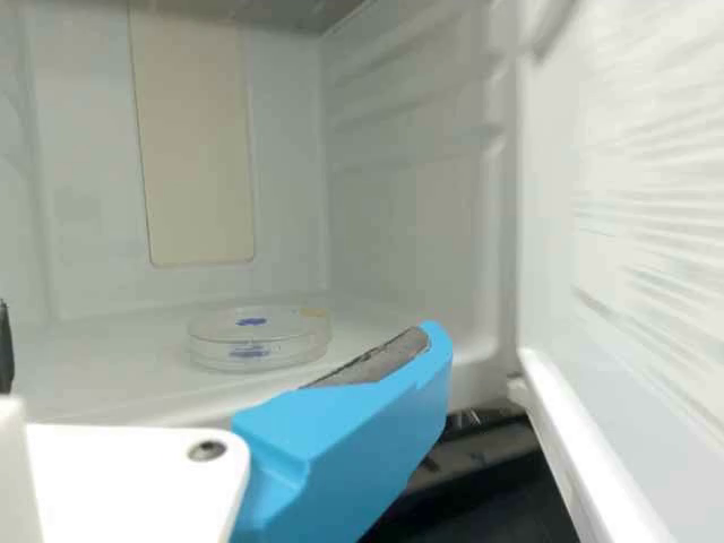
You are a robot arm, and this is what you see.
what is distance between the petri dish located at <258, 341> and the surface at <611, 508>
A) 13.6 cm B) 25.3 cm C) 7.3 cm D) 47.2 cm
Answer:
B)
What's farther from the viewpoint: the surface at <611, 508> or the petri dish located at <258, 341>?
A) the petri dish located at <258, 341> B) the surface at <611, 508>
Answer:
A)
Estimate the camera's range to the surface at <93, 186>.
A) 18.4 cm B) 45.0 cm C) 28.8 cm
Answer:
B)
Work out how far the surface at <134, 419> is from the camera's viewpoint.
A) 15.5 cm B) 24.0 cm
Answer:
B)
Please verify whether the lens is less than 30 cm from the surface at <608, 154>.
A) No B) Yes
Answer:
B)
